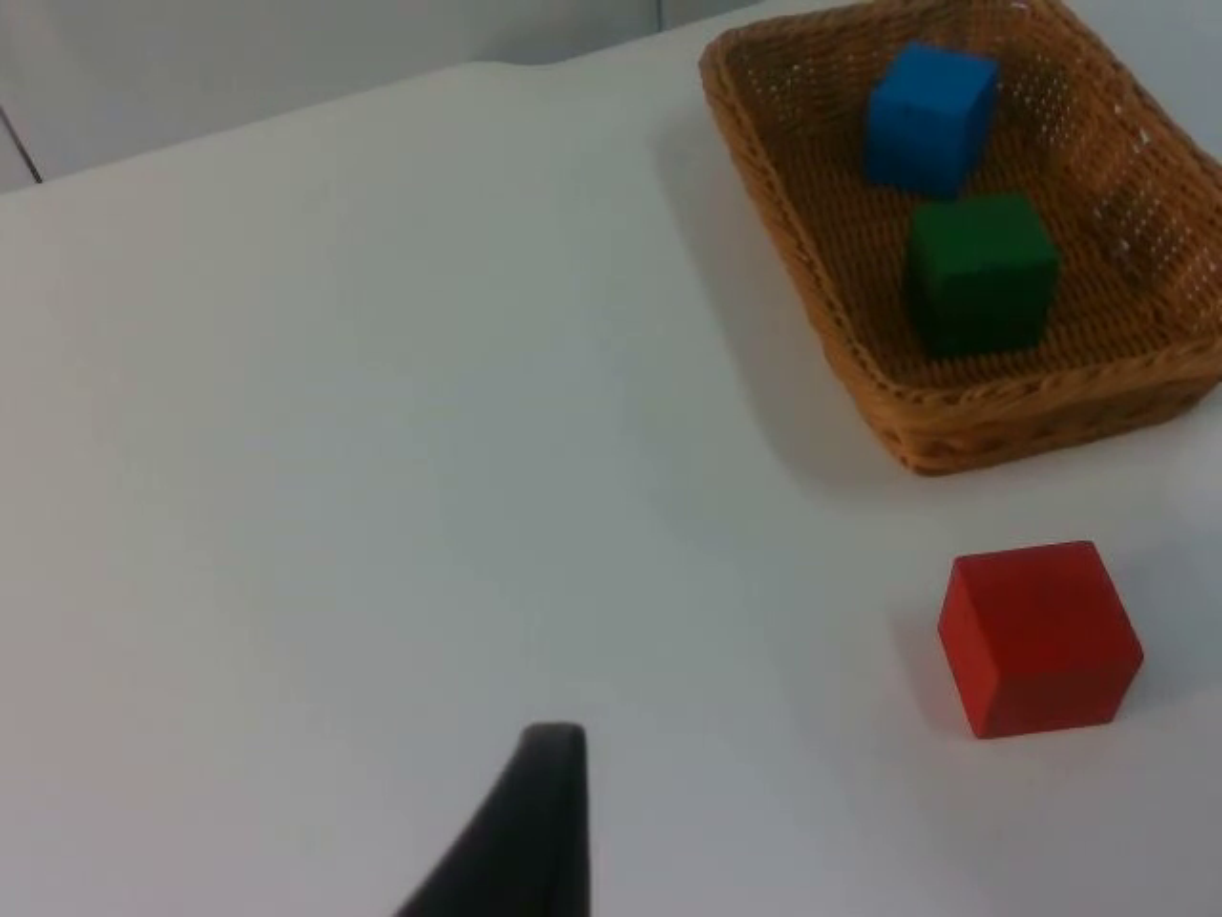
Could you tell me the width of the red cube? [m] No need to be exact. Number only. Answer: 0.07
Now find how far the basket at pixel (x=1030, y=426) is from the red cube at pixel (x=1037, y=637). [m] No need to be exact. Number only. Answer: 0.11
